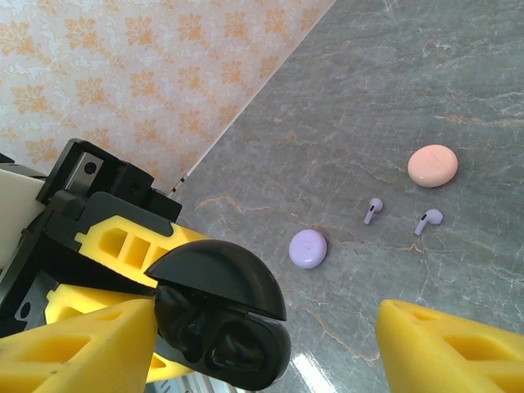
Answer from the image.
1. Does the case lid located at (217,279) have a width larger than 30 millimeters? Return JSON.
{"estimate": false}
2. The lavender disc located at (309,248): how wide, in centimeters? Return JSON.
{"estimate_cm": 4.9}
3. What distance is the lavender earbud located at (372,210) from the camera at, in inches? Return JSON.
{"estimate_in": 14.7}
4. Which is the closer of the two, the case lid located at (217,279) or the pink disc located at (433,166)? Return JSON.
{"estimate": "case lid"}
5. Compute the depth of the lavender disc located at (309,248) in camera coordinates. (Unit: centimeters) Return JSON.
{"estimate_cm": 39.0}
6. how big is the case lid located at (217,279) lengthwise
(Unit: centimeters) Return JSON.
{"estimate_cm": 3.7}
